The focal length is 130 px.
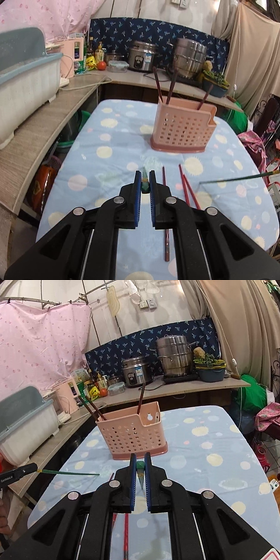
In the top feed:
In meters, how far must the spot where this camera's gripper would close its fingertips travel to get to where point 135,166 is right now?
0.21

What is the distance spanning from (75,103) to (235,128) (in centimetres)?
124.8

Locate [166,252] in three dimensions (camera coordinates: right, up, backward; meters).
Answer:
(0.047, -0.213, -0.178)

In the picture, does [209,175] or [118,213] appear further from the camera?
[209,175]

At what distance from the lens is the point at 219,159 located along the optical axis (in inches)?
15.21

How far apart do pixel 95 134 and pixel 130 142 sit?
116 millimetres

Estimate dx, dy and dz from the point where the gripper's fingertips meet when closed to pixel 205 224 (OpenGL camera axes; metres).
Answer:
(0.030, -0.011, 0.076)

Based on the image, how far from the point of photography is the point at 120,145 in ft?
1.27

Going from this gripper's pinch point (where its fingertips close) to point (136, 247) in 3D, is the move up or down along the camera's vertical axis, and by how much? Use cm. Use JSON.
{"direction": "down", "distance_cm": 16.5}

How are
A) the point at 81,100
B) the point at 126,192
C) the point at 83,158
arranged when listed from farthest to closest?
the point at 81,100, the point at 83,158, the point at 126,192

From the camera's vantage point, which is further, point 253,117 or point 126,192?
point 253,117

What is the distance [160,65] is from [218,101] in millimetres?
727

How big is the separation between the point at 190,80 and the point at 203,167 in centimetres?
81.9

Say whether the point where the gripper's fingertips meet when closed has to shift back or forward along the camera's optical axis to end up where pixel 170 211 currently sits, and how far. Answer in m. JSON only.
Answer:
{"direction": "back", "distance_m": 0.061}

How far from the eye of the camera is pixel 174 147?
0.38 metres

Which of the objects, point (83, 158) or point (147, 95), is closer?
point (83, 158)

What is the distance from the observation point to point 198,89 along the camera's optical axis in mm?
931

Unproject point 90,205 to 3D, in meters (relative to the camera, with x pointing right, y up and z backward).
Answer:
(-0.104, -0.136, -0.241)

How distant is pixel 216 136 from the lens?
1.609 ft

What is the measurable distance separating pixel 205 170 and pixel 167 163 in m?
0.12

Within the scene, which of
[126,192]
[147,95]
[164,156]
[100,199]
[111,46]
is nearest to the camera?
[126,192]

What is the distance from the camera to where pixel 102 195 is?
0.26 metres

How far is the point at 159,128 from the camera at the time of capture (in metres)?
0.35

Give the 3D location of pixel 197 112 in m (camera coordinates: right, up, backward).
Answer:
(0.142, 0.069, -0.302)

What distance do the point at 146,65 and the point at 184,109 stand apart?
32.56 inches

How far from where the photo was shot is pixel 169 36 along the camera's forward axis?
37.84 inches

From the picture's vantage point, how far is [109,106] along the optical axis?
56.1 cm
